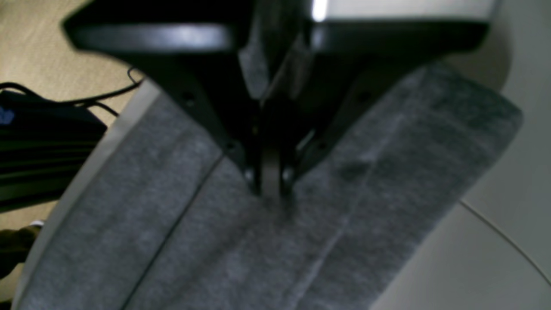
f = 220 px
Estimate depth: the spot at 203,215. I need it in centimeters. 13
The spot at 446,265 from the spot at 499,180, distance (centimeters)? 5
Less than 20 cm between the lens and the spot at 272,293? Yes.
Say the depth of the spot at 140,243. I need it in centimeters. 13
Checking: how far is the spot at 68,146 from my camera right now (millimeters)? 252
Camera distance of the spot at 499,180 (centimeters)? 12
